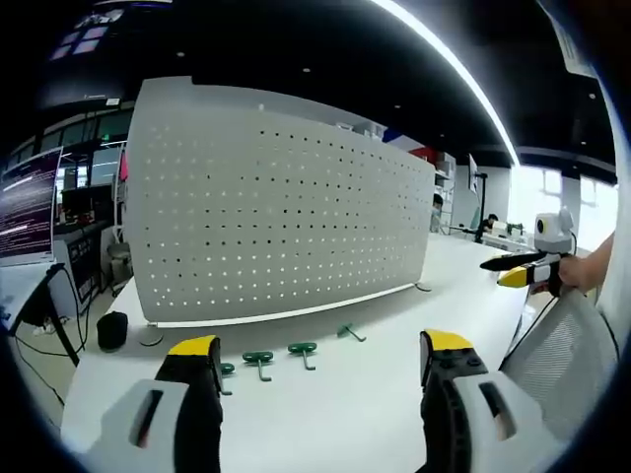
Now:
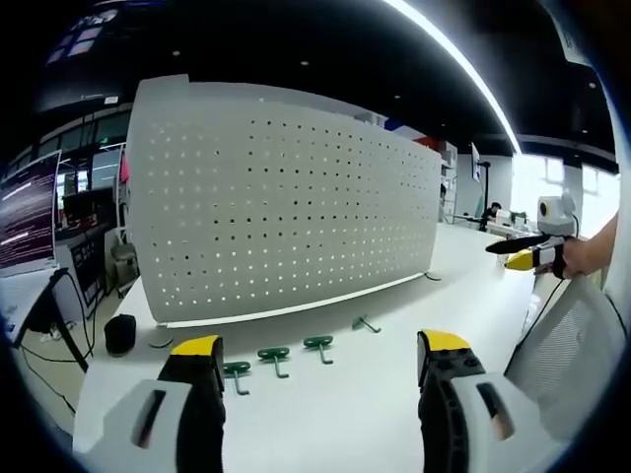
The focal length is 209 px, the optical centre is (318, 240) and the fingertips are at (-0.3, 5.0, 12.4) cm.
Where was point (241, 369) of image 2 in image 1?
[226, 370]
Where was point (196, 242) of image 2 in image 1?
[188, 246]
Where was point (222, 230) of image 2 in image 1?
[213, 234]
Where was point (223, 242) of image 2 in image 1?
[214, 247]
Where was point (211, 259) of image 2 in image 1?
[202, 263]
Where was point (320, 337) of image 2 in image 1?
[304, 343]
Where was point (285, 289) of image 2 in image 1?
[273, 295]
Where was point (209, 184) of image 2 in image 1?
[203, 190]
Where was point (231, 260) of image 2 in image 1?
[221, 265]
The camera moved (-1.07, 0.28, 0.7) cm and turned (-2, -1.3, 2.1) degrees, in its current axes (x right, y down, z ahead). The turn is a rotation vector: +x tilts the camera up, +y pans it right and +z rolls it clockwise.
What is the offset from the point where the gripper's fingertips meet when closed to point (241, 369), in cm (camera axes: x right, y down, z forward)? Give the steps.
Same point in image 1: (226, 370)
Lens distortion: too large to triangulate
Depth ≈ 21.9 cm
Right of the camera ≈ -9.9 cm
Down from the camera ≈ 16.6 cm
From the fingertips = (right, down, depth) - fingertips = (-9.9, 16.6, 21.9) - (-0.3, 5.0, 12.4) = (-9.6, 11.6, 9.5) cm
Between the fingers? no
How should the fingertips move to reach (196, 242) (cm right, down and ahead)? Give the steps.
Same point in image 1: (188, 246)
Lens distortion: too large to triangulate
Depth ≈ 27.5 cm
Right of the camera ≈ -18.2 cm
Down from the camera ≈ 0.4 cm
From the fingertips = (right, down, depth) - fingertips = (-18.2, 0.4, 27.5) - (-0.3, 5.0, 12.4) = (-17.9, -4.6, 15.1) cm
Between the fingers? no
